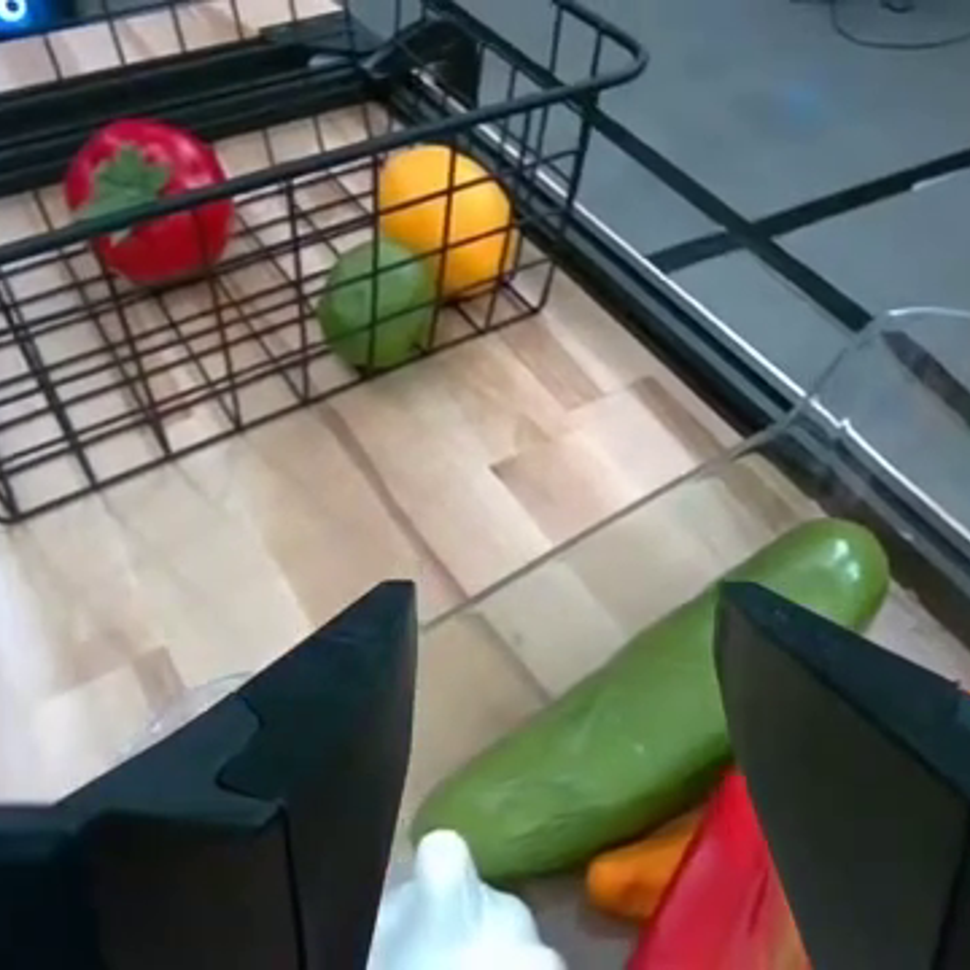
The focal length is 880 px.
How far is the red pepper near (720,928) beyond where the jaws currently end, along the gripper axis? A rough figure will do. Don't use digits. five centimetres
Aligning with the cucumber near (621,753). Lateral correction? Vertical correction? A rough figure will do. Don't use digits. two centimetres to the right, nine centimetres down
what correction lines the end effector up with the red pepper near (720,928)? horizontal and vertical
A rough figure will do. Don't use digits. four centimetres to the right, ten centimetres down
Range to the cucumber near (621,753)? A rough figure will do. Don't use digits. twenty-two centimetres
